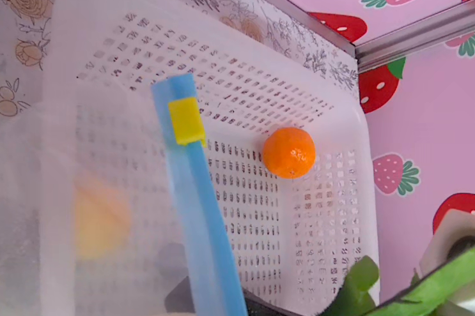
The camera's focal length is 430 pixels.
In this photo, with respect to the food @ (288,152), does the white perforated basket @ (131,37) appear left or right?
Left.
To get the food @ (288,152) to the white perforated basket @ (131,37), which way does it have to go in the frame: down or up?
Up.
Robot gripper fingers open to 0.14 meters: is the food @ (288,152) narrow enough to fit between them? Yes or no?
Yes.
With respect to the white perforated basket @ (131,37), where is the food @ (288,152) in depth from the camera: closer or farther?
Farther.
